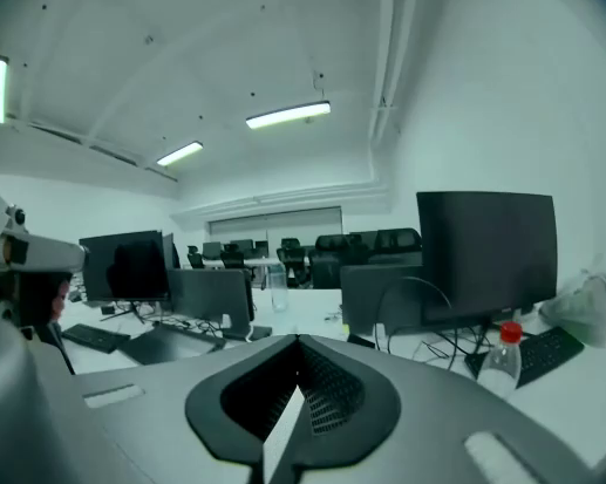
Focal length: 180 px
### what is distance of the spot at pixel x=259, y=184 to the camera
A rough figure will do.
Roughly 150 in.

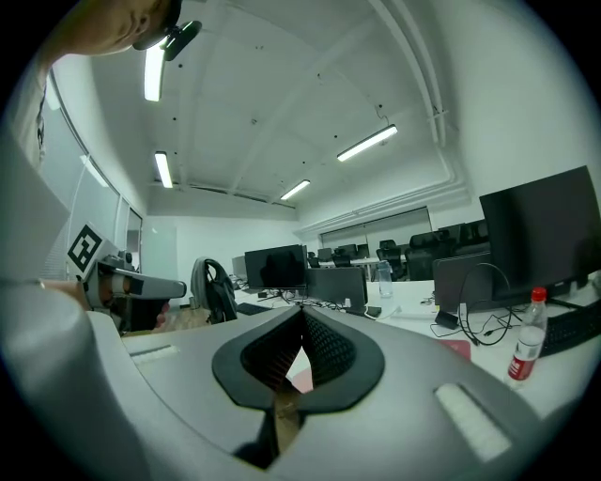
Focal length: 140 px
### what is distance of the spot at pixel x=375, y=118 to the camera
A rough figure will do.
Roughly 81 in.

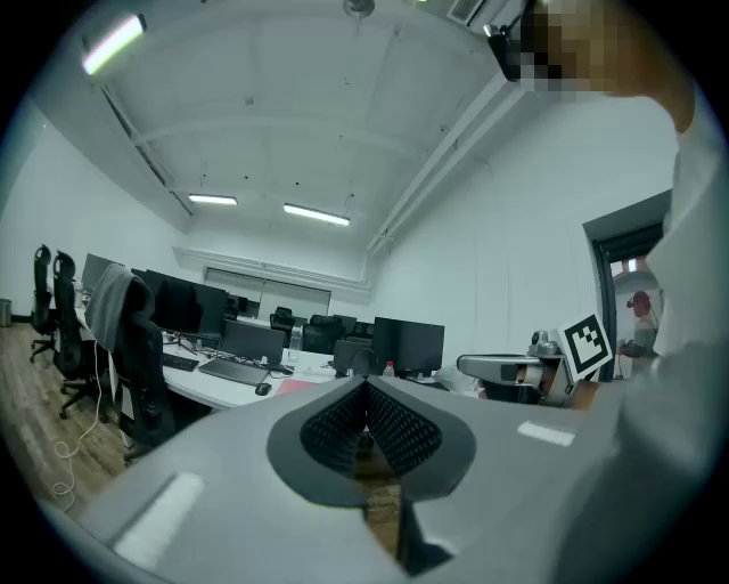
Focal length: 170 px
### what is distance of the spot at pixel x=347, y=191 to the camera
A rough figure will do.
Roughly 117 in.

